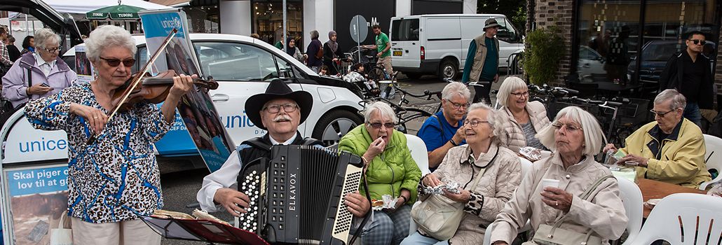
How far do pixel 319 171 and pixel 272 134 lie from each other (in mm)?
513

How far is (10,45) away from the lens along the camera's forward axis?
1318cm

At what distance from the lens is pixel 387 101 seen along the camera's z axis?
346 inches

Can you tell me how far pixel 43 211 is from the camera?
12.2ft

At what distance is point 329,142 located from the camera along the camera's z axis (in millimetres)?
7219

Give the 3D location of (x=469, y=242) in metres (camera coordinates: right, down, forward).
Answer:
(0.64, 0.72, 3.62)

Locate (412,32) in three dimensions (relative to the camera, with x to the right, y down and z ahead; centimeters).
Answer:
(146, -256, 1730)

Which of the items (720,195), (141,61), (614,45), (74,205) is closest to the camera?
(74,205)

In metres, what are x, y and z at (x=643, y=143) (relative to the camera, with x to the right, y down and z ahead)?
(2.12, 0.15, 4.55)

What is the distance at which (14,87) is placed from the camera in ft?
20.5

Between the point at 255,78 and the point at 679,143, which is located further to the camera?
the point at 255,78

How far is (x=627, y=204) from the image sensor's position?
3414 mm

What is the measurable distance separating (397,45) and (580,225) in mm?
14946

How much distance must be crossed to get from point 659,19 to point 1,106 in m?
9.74

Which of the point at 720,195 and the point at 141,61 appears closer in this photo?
the point at 720,195

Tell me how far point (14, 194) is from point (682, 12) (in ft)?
29.6

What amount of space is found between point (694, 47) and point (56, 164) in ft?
21.3

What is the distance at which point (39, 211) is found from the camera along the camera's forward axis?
3697 mm

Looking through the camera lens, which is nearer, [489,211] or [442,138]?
[489,211]

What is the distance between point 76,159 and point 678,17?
8916mm

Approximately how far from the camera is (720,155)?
4520mm

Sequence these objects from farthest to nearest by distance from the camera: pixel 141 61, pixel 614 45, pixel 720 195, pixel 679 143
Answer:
pixel 614 45, pixel 141 61, pixel 679 143, pixel 720 195

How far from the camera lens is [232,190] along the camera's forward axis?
2.90 meters
